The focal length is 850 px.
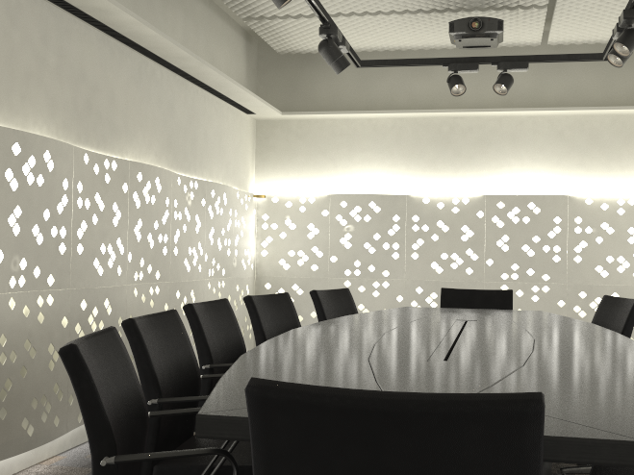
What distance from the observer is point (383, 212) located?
6.56 metres

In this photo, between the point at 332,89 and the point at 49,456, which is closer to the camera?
the point at 49,456

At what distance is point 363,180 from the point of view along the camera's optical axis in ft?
22.2

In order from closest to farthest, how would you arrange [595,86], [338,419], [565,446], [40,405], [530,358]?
[338,419] < [565,446] < [530,358] < [40,405] < [595,86]

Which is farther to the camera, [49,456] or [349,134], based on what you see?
[349,134]

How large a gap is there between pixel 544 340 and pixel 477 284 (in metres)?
3.52

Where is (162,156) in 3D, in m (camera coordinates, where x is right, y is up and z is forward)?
(-0.92, 0.48, 5.04)

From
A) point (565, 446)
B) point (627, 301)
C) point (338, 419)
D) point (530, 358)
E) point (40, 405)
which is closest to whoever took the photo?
point (338, 419)

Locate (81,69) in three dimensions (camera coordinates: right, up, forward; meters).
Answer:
(-1.12, 0.80, 4.06)

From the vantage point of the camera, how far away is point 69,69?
395 cm

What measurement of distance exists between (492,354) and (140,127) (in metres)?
2.87

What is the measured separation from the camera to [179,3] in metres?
5.27

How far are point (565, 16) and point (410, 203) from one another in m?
1.79

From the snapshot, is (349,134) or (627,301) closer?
(627,301)

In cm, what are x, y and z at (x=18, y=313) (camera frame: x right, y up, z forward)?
(-122, -31, 348)

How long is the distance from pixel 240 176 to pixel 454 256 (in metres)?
1.76

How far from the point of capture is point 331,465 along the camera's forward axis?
1193mm

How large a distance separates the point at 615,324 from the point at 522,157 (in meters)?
2.54

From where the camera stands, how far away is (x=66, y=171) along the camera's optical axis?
3.80 metres

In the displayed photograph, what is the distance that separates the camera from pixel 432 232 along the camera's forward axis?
649 cm

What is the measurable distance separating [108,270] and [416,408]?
3.28 metres

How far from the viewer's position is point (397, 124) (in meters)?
6.70

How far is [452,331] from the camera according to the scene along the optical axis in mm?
3229
